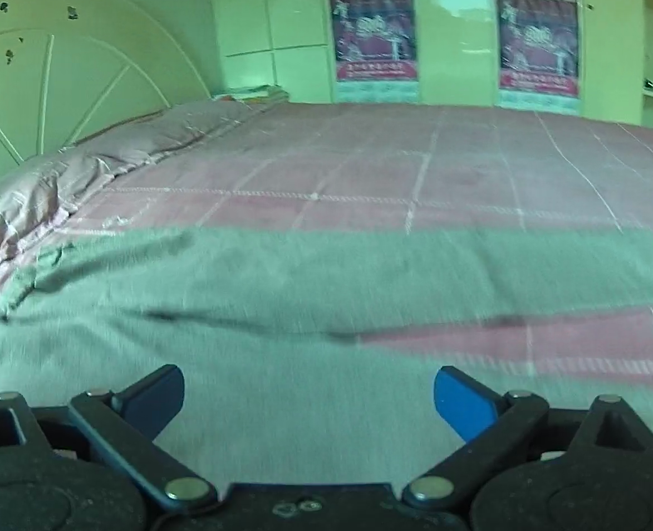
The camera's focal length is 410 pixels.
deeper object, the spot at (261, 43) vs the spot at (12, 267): the spot at (261, 43)
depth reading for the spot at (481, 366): 292 millimeters
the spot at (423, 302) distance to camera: 375 millimeters
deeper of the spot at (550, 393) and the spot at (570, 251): the spot at (570, 251)
